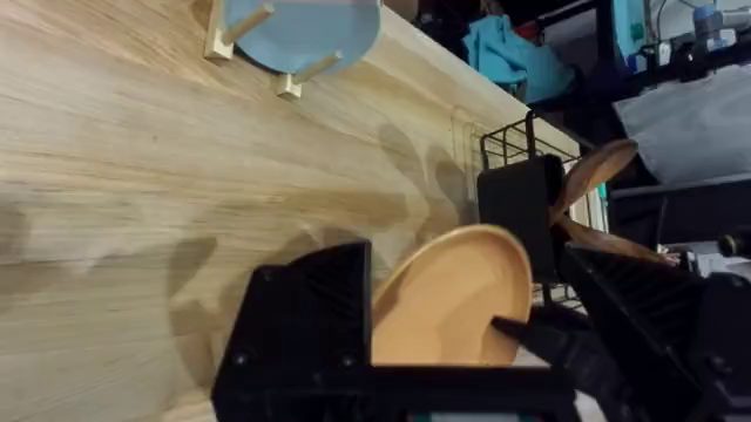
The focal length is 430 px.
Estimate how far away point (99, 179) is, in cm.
26.2
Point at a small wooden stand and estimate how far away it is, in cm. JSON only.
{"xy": [223, 36], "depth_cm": 31.6}
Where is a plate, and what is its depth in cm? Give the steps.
Pixel: (311, 28)
Edges: (242, 36), (376, 36)
Apparent size = 376 - 242 = 134 px
Real size ≈ 10.3 cm
Depth = focal length × real size / apparent size = 430 × 10.3 / 134 = 33.1 cm
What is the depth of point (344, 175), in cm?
42.4
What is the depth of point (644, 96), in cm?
163.2
